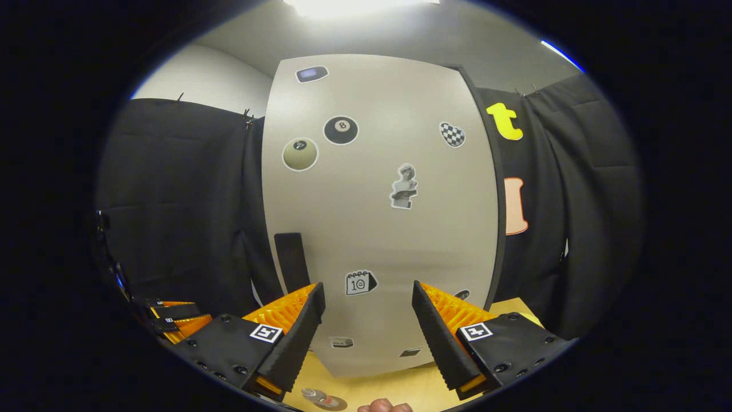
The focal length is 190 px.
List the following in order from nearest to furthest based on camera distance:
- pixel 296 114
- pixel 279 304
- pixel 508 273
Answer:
pixel 279 304, pixel 296 114, pixel 508 273

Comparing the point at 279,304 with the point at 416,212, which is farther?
the point at 416,212

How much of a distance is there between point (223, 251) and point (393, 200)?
620 millimetres

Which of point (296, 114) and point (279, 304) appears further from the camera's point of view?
point (296, 114)

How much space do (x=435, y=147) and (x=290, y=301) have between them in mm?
259

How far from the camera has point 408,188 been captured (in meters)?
0.227

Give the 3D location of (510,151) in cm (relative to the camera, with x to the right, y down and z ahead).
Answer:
(69.5, -32.5, 63.0)

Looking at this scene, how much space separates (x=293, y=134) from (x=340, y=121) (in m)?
0.067

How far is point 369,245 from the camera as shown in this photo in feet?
0.737

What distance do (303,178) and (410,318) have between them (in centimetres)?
28.1

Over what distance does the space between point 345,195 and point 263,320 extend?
0.178 meters

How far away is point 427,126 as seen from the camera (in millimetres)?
226

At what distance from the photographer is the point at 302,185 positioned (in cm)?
21.7

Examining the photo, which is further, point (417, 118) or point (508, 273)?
point (508, 273)

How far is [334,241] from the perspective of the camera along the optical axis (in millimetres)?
222

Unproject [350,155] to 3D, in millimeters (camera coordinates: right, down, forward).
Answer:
(-21, -78, 220)

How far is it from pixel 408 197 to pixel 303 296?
0.175 metres

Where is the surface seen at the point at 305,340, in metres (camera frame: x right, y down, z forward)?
(-0.036, 0.085, 0.075)

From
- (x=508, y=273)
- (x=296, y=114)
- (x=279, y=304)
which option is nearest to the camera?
(x=279, y=304)

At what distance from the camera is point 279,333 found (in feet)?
0.194

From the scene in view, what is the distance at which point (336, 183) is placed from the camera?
22.0 centimetres

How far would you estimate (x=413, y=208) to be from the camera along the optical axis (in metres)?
0.228

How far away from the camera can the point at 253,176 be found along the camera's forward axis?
535mm
